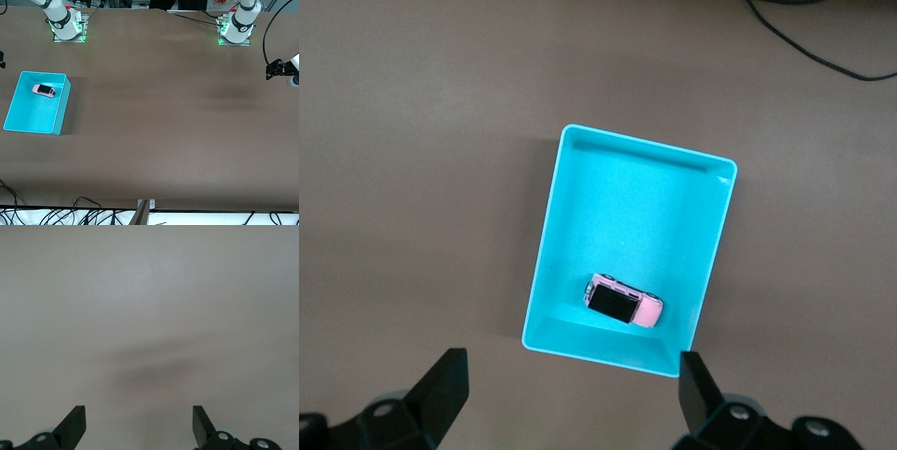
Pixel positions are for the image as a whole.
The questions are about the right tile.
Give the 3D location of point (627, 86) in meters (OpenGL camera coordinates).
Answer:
(0.042, 0.216, -0.559)

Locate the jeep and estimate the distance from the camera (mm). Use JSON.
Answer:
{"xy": [622, 301], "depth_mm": 556}

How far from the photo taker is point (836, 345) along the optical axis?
0.62 meters

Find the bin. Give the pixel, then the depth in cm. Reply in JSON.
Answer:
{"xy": [579, 188], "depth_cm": 57.9}

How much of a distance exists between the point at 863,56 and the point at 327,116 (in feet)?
2.76

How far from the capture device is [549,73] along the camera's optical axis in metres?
0.56

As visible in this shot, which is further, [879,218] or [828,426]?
[879,218]

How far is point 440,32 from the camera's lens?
0.55 metres

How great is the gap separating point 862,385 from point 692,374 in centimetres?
69.7

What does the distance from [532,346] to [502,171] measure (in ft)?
0.89

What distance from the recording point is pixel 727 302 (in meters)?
0.61

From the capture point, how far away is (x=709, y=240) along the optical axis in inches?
19.18

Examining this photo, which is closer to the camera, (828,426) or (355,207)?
(828,426)

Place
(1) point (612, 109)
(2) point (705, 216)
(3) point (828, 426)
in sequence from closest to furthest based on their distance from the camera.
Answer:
(3) point (828, 426) < (2) point (705, 216) < (1) point (612, 109)

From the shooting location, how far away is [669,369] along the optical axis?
0.52m

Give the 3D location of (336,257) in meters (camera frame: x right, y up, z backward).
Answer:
(-0.439, -0.053, -0.595)

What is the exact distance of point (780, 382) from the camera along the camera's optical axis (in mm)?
626

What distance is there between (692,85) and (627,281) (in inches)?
12.87

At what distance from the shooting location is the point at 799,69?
55.7cm
